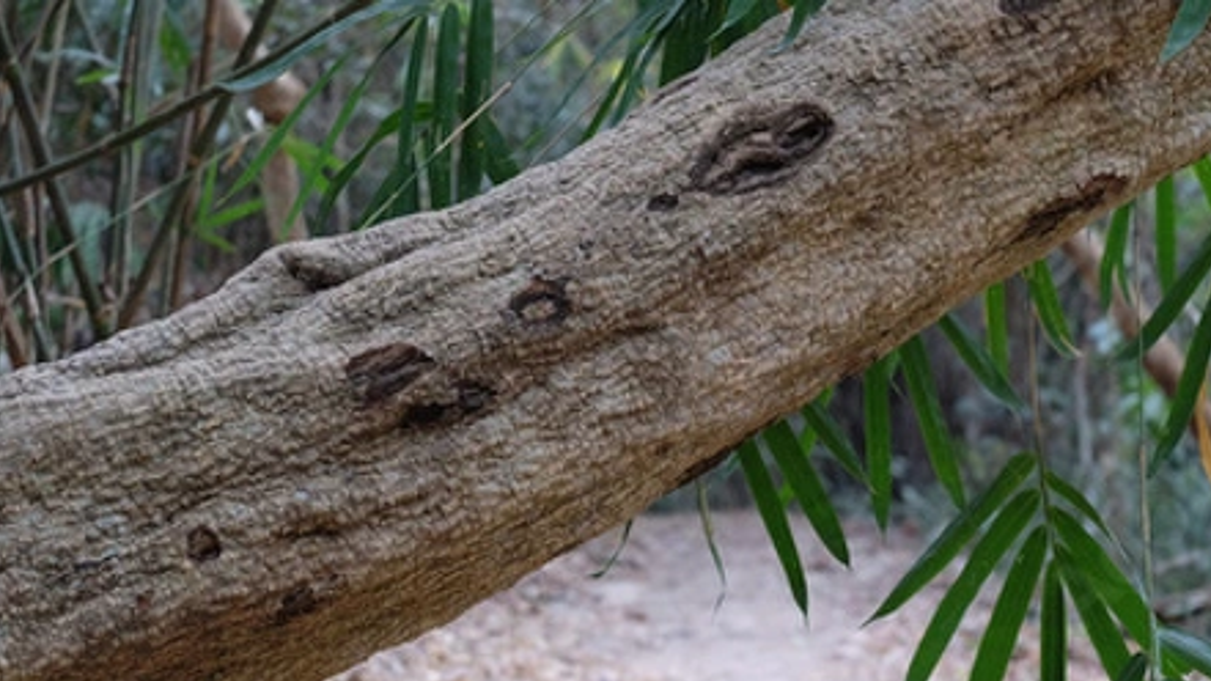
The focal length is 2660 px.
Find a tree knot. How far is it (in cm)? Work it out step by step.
Position in the image: (762, 149)
Opposite edges: (690, 179), (833, 119)
Size in the image = √((833 − 690)² + (179 − 119)²) = 155 px
Physical size ≈ 7.1 cm
Depth = focal length × physical size ÷ size in the image = 2660 × 7.1 ÷ 155 = 121.8 cm
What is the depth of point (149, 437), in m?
1.14
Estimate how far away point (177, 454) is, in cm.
113.8
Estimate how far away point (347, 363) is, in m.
1.16
